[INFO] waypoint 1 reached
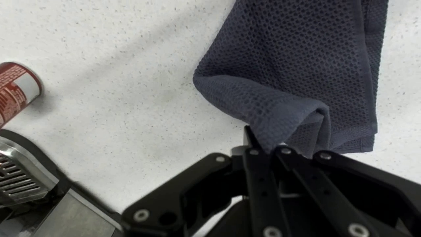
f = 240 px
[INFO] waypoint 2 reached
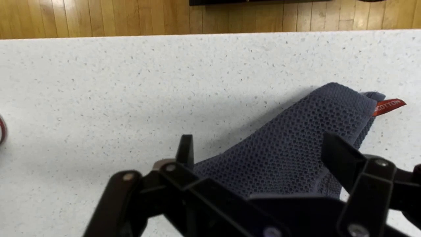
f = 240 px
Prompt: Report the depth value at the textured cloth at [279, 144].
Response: Approx. 9.3 inches

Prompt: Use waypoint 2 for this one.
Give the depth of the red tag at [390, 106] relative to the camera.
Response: Approx. 9.7 inches

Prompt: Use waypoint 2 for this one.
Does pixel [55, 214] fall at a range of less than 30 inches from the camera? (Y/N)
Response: Y

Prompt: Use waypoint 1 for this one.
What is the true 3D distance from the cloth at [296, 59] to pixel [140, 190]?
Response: Approx. 14.4 inches

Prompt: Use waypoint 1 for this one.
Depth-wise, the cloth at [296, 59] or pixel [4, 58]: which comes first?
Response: The cloth at [296, 59]

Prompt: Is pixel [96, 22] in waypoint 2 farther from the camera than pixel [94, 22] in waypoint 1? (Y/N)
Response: Y

